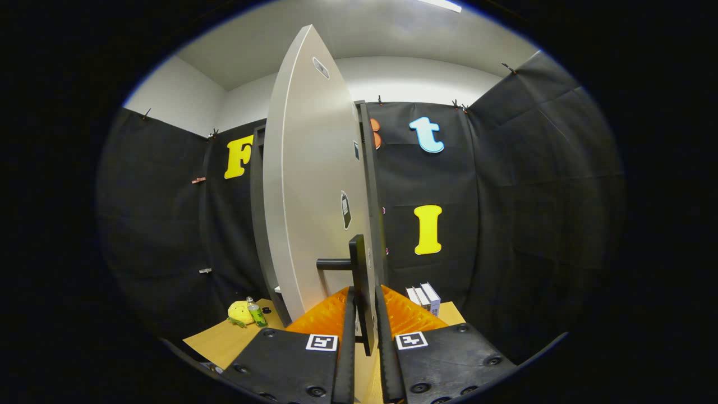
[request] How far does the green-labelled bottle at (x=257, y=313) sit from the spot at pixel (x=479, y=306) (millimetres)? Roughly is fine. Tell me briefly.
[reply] It comes to 1102 mm.
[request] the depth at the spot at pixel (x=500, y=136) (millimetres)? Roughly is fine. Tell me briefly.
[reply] Roughly 653 mm.
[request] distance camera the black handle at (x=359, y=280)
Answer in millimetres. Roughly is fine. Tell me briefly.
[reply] That's 121 mm.
